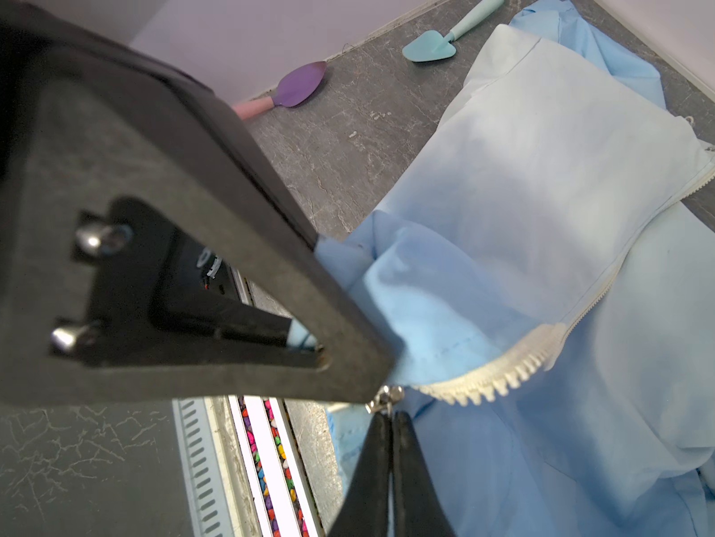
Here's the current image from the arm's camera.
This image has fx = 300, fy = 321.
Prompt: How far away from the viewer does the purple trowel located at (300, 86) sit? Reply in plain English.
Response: The range from the camera to the purple trowel located at (300, 86) is 531 millimeters.

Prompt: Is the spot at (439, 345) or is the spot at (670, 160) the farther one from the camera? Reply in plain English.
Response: Of the spot at (439, 345) and the spot at (670, 160), the more distant from the viewpoint is the spot at (670, 160).

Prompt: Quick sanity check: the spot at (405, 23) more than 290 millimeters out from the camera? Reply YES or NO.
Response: YES.

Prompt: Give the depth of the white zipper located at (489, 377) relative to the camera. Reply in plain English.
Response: The white zipper located at (489, 377) lies at roughly 72 millimeters from the camera.

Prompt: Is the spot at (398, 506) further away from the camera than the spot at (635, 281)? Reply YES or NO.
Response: NO.

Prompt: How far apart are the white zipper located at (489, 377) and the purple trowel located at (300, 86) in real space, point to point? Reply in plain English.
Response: The distance separating the white zipper located at (489, 377) and the purple trowel located at (300, 86) is roughly 576 millimeters.

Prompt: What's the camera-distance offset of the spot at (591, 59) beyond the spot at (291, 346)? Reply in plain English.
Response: Compared with the spot at (291, 346), the spot at (591, 59) is farther from the lens by 266 millimeters.

